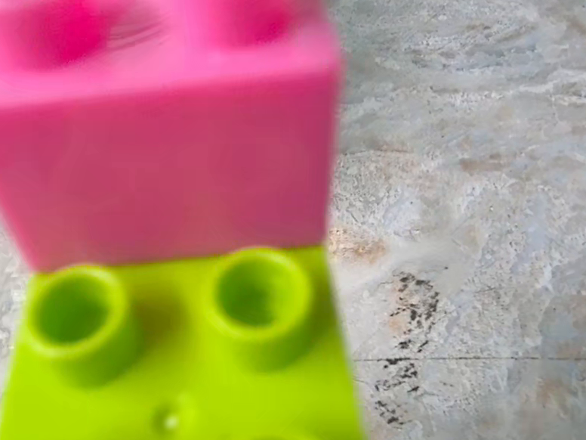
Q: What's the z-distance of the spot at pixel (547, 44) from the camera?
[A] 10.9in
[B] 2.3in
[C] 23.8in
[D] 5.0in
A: A
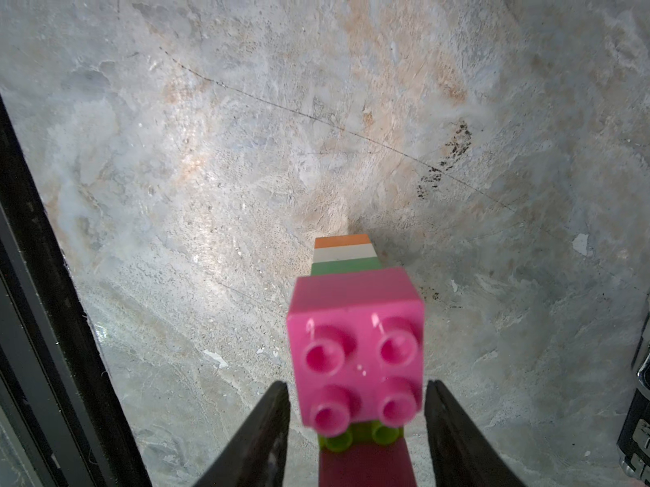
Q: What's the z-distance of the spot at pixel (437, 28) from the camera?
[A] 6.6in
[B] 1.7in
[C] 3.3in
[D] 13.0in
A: A
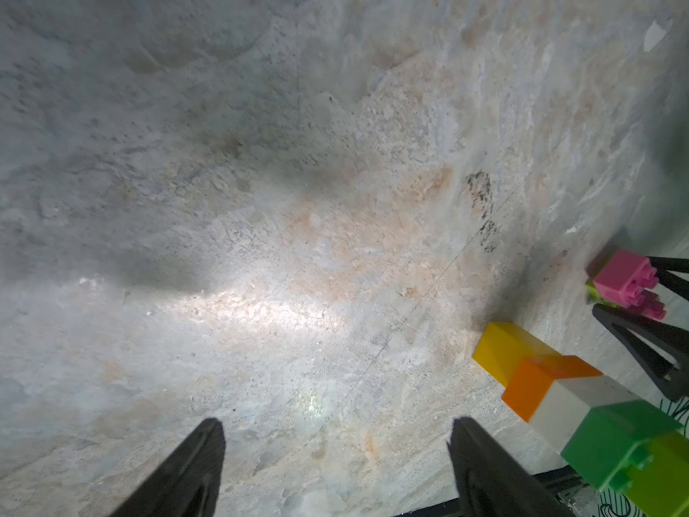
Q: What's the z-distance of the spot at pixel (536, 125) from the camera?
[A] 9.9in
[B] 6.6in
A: B
